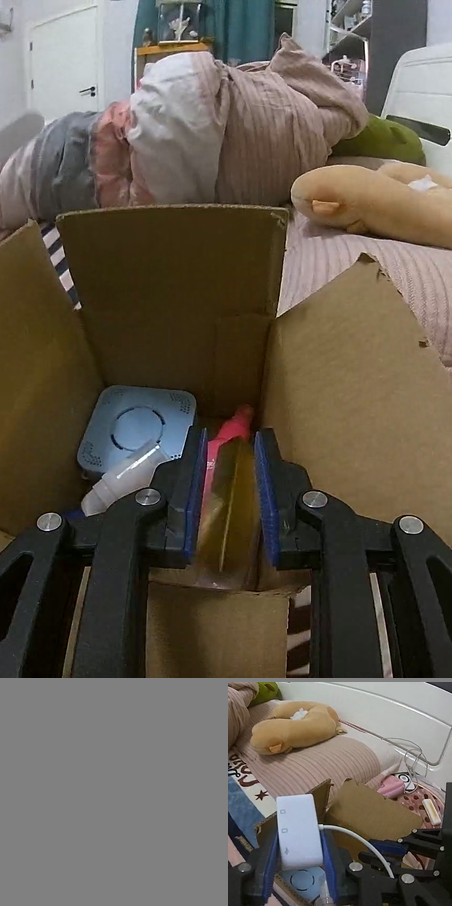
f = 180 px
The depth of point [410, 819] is 24.7 centimetres.
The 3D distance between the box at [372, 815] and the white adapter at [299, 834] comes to 17.1 centimetres.
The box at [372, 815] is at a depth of 26.5 centimetres.
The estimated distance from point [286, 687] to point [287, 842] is 99.0 centimetres.
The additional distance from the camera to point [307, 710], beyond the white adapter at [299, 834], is 47.2 centimetres.
